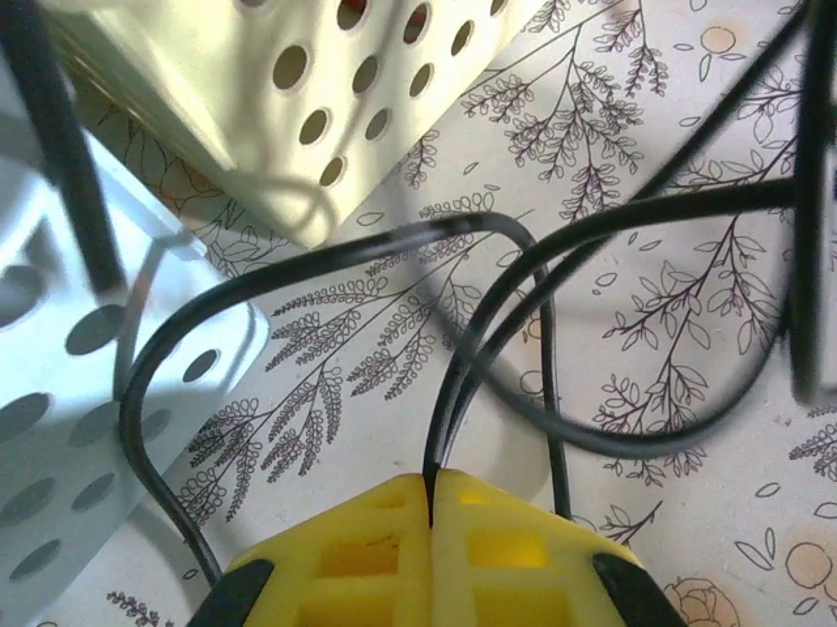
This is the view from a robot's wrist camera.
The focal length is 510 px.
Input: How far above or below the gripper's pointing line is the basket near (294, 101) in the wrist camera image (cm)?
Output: up: 6.7 cm
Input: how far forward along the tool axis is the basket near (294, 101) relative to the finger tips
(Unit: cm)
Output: 2.1 cm
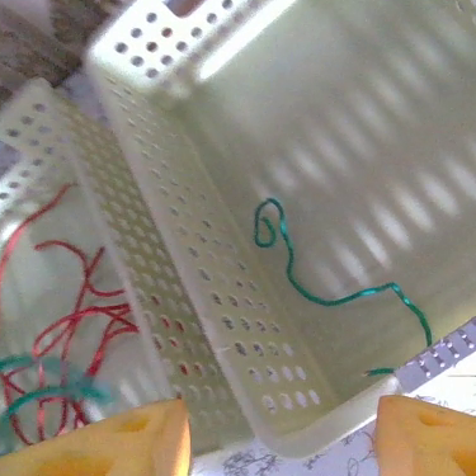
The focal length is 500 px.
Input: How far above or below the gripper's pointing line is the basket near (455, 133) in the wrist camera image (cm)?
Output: up: 0.4 cm
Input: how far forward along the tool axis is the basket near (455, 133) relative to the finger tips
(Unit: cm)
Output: 21.3 cm
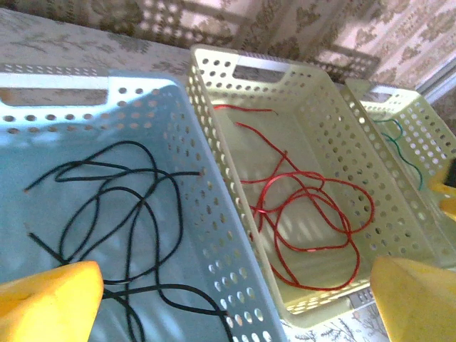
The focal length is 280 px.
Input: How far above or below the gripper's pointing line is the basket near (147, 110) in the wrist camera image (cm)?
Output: up: 0.5 cm
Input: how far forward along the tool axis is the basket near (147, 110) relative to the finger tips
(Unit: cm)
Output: 20.9 cm
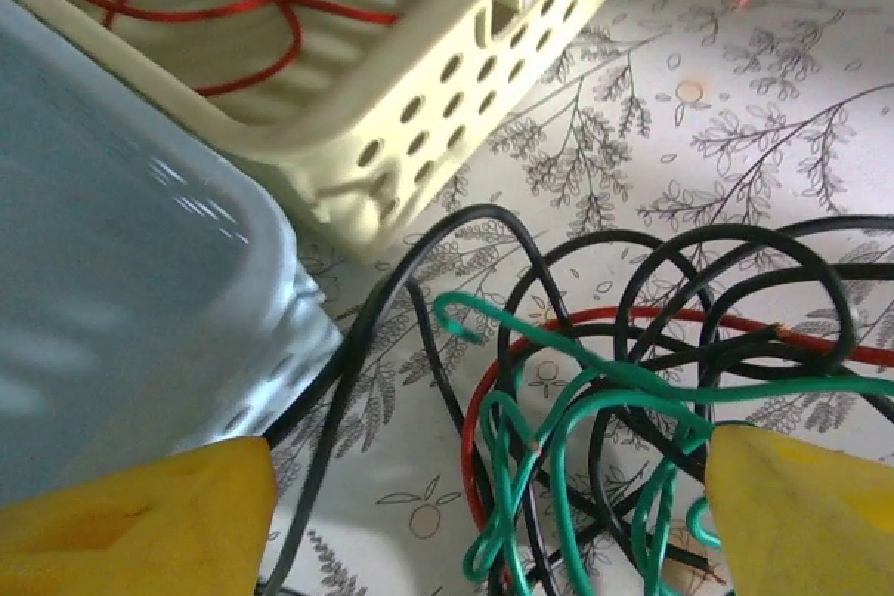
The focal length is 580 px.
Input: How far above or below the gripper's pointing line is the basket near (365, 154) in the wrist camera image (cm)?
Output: up: 3.4 cm
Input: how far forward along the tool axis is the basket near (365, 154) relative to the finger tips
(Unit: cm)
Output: 6.1 cm
